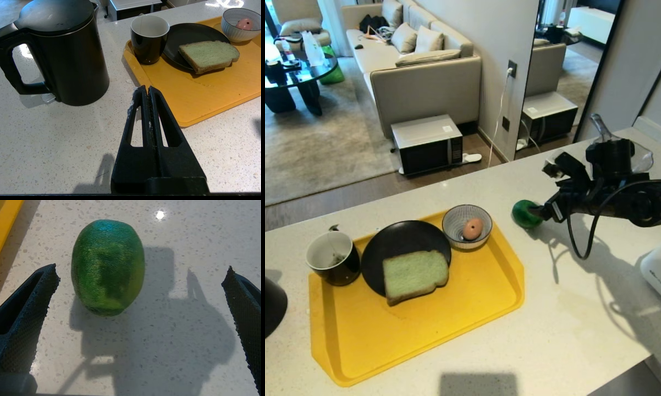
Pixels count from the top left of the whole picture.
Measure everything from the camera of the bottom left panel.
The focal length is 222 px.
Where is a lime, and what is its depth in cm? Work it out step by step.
Pixel: (107, 267)
Opposite edges: (107, 219), (107, 316)
Apparent span = 316 - 219 = 97 px
True span ≈ 8.1 cm
Distance = focal length · true span / apparent span = 222 · 8.1 / 97 = 18.5 cm
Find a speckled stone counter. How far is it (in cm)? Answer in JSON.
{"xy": [207, 213], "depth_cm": 26.3}
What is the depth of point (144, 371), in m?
0.22
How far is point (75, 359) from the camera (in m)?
0.21
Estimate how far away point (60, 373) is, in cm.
20.7
